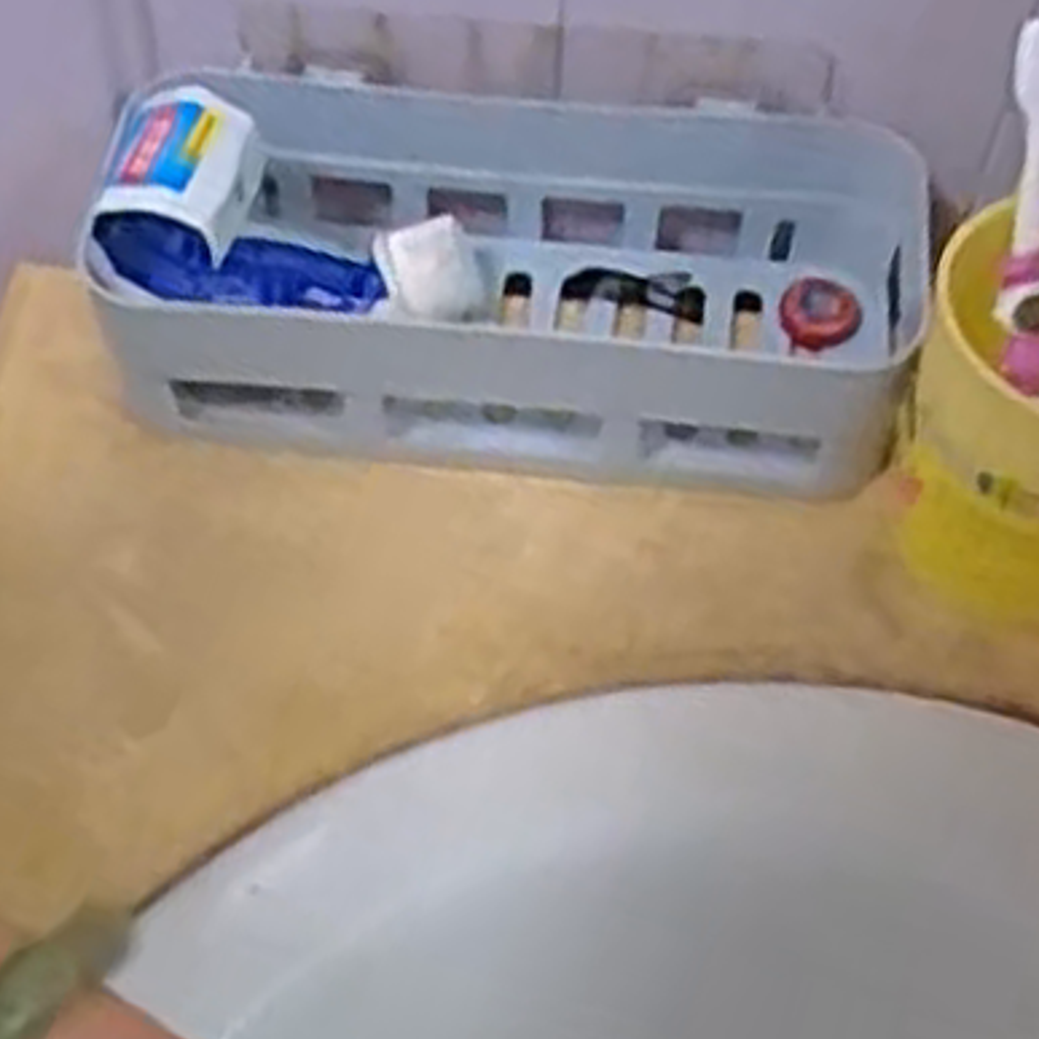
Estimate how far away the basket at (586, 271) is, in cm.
58.1
